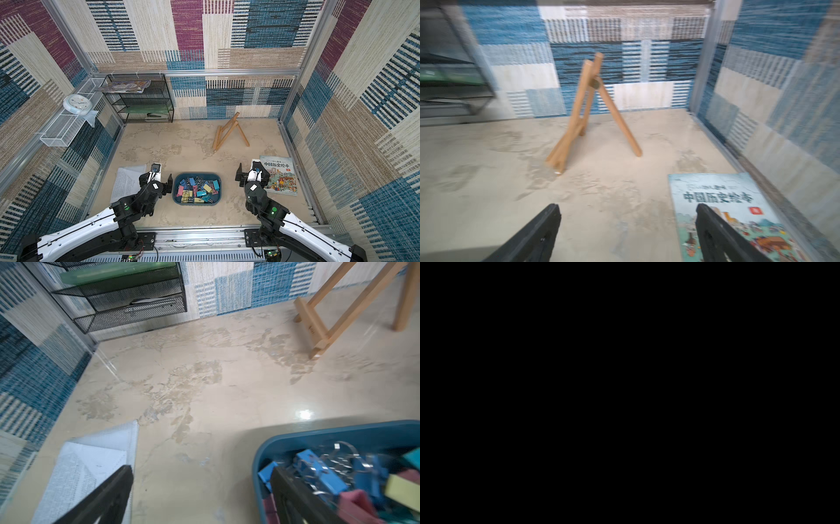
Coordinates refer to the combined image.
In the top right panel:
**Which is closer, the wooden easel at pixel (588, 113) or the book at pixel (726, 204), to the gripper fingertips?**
the book

